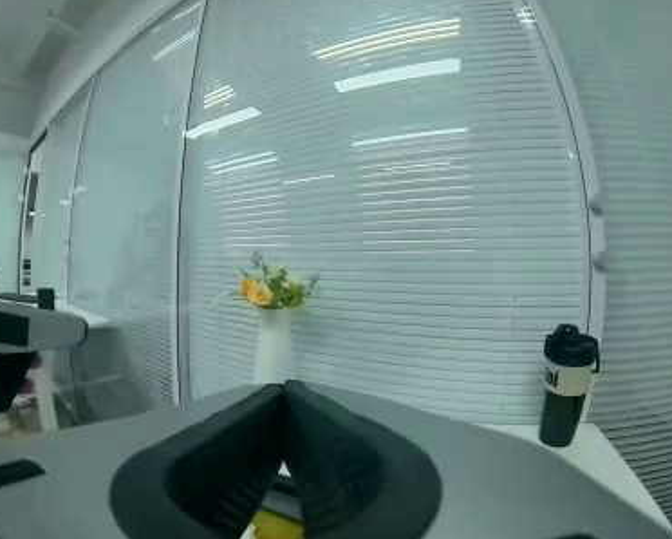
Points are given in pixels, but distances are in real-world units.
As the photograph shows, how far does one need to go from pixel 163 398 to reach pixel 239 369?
0.426 m

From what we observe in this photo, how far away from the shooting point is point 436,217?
56.1 cm

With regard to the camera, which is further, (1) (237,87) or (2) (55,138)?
(2) (55,138)

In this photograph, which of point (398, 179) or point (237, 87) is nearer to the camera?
point (398, 179)

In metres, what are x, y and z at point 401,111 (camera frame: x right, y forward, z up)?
(0.161, 0.572, 0.360)

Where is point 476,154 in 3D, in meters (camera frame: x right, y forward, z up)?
(0.301, 0.528, 0.235)

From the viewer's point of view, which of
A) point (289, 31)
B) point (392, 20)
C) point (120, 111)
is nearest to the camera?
point (392, 20)

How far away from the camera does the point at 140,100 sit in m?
0.901

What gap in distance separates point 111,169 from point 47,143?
165.7 cm

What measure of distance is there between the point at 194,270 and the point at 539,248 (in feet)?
2.952

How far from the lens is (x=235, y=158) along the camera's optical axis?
723mm

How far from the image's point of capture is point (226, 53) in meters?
0.738

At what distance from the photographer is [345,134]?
0.617 metres

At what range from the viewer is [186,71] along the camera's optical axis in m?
0.794

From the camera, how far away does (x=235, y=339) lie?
2.413 ft

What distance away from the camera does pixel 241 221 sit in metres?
0.719

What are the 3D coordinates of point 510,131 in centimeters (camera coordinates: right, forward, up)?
(37.9, 50.1, 28.1)

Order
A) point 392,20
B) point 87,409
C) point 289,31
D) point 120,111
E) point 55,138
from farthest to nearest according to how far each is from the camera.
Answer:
point 55,138, point 87,409, point 120,111, point 289,31, point 392,20

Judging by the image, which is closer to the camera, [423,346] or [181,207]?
[423,346]

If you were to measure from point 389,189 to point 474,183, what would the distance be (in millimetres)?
180

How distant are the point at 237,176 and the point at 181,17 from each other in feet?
3.255

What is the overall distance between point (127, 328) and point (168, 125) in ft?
2.746

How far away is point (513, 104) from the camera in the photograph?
49.3 cm
